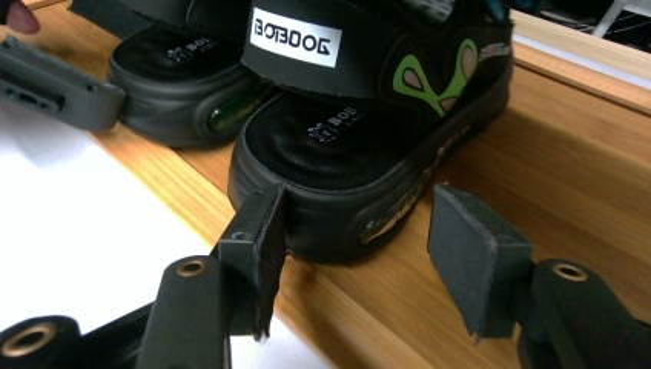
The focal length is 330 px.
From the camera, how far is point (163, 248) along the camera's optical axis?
13.7cm

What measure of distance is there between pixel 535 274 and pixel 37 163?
0.698 ft

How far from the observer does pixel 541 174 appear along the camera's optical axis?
15.9cm

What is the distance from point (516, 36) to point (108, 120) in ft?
0.871

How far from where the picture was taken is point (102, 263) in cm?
13.3

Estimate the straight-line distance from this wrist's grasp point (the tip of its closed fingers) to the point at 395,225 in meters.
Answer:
0.018

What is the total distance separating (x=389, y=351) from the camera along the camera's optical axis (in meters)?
0.106

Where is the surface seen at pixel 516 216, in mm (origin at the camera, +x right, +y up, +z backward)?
(83, -14, -144)

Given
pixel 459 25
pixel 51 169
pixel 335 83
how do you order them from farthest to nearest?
pixel 51 169 → pixel 459 25 → pixel 335 83

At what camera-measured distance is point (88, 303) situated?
123 millimetres

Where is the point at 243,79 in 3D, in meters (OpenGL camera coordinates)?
(-0.038, 0.049, -0.156)

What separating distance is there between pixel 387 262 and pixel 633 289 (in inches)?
3.59

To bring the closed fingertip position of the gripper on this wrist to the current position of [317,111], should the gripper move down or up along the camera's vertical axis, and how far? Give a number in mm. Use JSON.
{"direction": "up", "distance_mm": 34}

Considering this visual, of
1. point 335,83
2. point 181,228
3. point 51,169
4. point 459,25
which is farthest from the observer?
point 51,169

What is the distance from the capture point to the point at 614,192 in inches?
5.97

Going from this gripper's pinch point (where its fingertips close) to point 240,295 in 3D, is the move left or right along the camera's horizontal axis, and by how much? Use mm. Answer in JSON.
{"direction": "left", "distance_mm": 26}

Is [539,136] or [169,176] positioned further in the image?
[539,136]

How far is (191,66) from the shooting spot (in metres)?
0.151

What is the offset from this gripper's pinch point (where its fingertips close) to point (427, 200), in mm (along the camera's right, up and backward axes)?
(36, -1, -32)

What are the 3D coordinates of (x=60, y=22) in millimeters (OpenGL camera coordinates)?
(-194, 119, -243)

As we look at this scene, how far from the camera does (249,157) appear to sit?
100mm

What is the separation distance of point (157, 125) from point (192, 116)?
0.017 m

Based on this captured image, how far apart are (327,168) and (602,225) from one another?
127mm

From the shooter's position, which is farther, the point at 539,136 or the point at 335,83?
the point at 539,136

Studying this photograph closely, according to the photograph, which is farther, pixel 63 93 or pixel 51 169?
pixel 51 169

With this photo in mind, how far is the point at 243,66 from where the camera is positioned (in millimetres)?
157

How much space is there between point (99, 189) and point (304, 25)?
0.129 metres
